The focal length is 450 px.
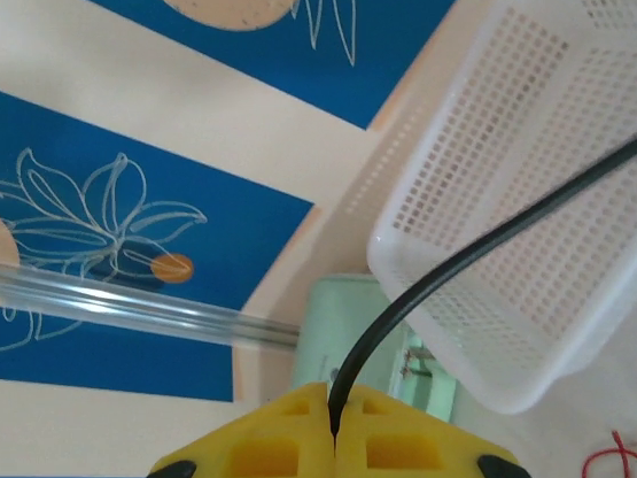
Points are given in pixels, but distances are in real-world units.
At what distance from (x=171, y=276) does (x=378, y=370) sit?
354 mm

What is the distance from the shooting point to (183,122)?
1.652 feet

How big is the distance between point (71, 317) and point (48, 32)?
378mm

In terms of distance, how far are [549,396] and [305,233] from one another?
37.3 cm

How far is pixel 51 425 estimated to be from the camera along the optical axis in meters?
0.53

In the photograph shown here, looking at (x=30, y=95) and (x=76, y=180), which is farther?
(x=76, y=180)

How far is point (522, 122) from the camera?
18.74 inches

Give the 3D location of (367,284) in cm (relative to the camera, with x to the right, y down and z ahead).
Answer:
(5.7, 5.2, 52.1)

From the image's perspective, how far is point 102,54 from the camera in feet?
1.45

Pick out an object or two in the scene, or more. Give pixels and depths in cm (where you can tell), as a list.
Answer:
- black cable [513, 223]
- pale green case [358, 324]
- white perforated basket [533, 156]: 46.6 cm

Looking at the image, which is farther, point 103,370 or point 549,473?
point 103,370

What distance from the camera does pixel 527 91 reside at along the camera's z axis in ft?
1.53

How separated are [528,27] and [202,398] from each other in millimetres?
615

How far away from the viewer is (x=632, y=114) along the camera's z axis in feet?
1.26

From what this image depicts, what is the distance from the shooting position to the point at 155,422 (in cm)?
59.5

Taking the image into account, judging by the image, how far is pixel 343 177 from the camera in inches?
23.25

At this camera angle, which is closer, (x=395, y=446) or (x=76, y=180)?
(x=395, y=446)

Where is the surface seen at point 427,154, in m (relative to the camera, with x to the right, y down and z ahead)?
(0.116, -0.090, 0.479)
